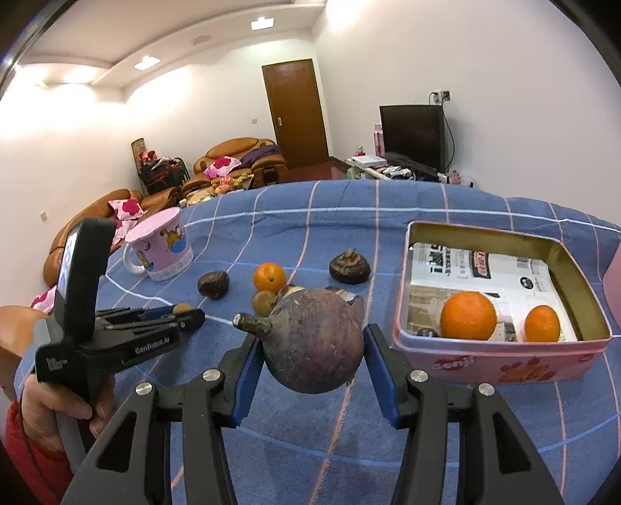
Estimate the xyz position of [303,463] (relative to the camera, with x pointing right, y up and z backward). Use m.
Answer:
(-0.006, -0.121, -0.111)

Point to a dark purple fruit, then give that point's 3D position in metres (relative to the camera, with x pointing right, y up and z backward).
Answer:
(313,341), at (0.000, -0.027, -0.086)

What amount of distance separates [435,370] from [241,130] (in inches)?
173.66

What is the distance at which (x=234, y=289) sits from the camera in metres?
0.27

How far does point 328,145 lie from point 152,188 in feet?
10.67

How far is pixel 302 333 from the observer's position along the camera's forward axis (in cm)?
8.8

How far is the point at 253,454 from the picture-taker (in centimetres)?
11.8

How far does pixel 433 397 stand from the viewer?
60 millimetres

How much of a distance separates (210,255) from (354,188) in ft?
0.77

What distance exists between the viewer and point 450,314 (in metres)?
0.15

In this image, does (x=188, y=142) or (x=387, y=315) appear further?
(x=188, y=142)

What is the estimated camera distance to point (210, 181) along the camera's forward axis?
2.93m

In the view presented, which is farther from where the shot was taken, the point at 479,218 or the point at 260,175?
the point at 260,175

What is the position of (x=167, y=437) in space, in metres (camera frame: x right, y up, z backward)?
(-0.049, -0.057, -0.053)

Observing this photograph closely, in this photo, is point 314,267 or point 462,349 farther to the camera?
point 314,267

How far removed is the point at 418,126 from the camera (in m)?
1.30

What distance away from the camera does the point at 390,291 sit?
0.23m

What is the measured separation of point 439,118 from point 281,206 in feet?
4.51
